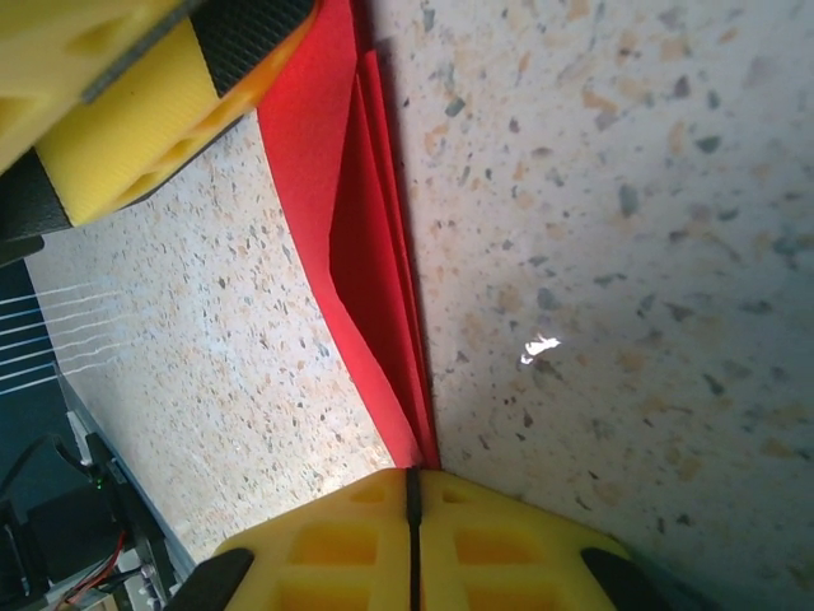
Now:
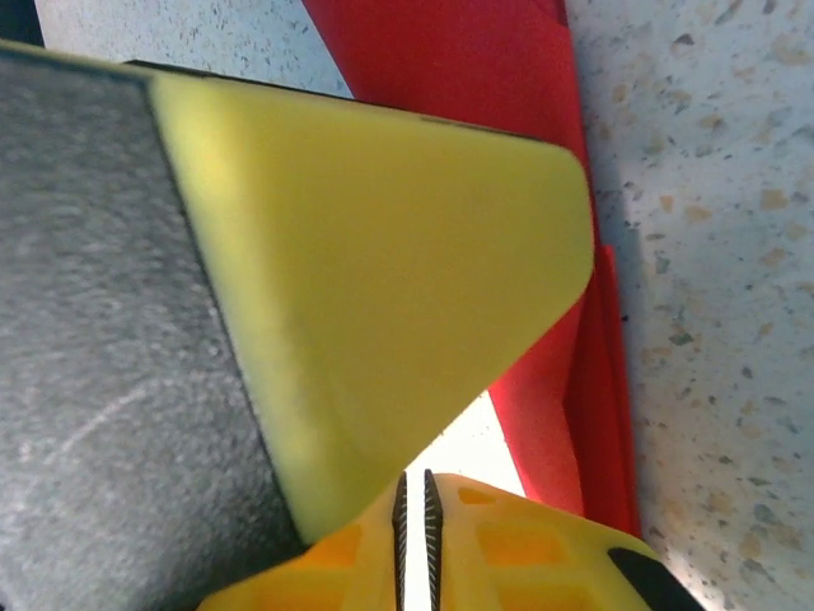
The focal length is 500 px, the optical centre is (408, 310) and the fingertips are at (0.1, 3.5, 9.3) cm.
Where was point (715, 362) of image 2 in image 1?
[486, 124]
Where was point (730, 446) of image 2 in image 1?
[509, 226]
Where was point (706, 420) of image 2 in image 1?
[486, 202]
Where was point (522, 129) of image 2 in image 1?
out of view
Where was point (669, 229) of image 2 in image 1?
out of view
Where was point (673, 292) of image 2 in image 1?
[442, 50]
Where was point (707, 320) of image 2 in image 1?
[474, 72]
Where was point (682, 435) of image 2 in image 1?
[468, 230]
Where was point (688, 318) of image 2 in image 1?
[458, 79]
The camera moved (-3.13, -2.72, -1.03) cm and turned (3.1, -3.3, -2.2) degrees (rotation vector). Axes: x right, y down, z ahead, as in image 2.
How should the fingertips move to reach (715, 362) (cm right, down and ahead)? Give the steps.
In image 1: (486, 124)
Lens distortion: small
Corrected for the turn = (486, 124) rotated by (-3.1, 3.3, 2.2) degrees = (521, 156)
Parallax in y = 156 - 362 = -206 px
Pixels from centre = 156 - 310 = -154 px
Depth = (focal length × move down - pixels from centre × move ahead) / parallax = (500 × (-2.72) - (-154) × (-1.03)) / (-206) = (-1360 - 158.62) / (-206) = -1518.62 / (-206) = 7.4 cm
Right of the camera = (x - centre x) × depth / focal length = (715 - 408) × 7.4 / 500 = 4.5 cm
Down from the camera = (y - centre y) × depth / focal length = (362 - 310) × 7.4 / 500 = 0.8 cm
From the fingertips = (right, down, depth) - fingertips = (4.5, 0.8, 7.4) - (0.1, 3.5, 9.3) = (4.4, -2.7, -1.9) cm
If I closed now, would that point be between the fingertips? no
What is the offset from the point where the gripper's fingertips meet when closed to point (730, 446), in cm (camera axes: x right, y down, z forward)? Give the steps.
In image 1: (509, 226)
Lens distortion: small
Corrected for the turn = (509, 226) rotated by (-3.1, 3.3, 2.2) degrees = (541, 257)
Parallax in x = 541 - 730 = -189 px
Pixels from centre = 541 - 408 = 133 px
Depth = (focal length × move right - pixels from centre × move ahead) / parallax = (500 × (-3.13) - 133 × (-1.03)) / (-189) = (-1565 - (-136.99)) / (-189) = -1428.01 / (-189) = 7.6 cm
Right of the camera = (x - centre x) × depth / focal length = (730 - 408) × 7.6 / 500 = 4.9 cm
Down from the camera = (y - centre y) × depth / focal length = (446 - 310) × 7.6 / 500 = 2.1 cm
From the fingertips = (right, down, depth) - fingertips = (4.9, 2.1, 7.6) - (0.1, 3.5, 9.3) = (4.8, -1.4, -1.7) cm
If I closed now, would that point be between the fingertips? no
